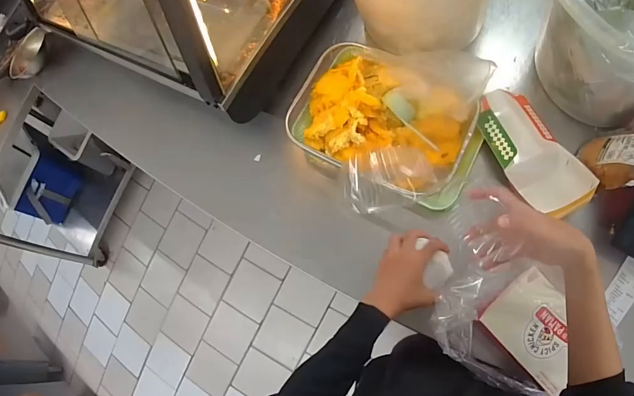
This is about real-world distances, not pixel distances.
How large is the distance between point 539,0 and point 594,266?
0.57 m

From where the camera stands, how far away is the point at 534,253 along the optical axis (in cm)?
37.3

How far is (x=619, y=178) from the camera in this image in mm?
429

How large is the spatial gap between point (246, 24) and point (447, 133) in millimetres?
372

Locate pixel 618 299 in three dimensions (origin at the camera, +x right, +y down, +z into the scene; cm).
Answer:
(46.6, 17.4, 46.5)

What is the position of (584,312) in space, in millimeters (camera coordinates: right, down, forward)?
(276, 128, 328)

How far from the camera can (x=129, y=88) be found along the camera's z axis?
0.84m

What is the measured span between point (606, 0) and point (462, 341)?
20.79 inches

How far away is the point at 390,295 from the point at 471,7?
0.47 m

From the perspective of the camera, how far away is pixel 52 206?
1416 mm

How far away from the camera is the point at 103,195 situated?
5.009 feet

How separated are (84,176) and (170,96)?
1.02m

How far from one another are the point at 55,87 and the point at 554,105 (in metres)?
1.28

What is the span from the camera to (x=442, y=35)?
582mm

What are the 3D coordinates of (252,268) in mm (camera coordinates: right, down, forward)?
(-246, 270, 1462)

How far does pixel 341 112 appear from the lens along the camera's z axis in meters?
0.61

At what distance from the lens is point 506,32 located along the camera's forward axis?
0.62m

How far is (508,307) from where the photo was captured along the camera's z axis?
0.47 meters
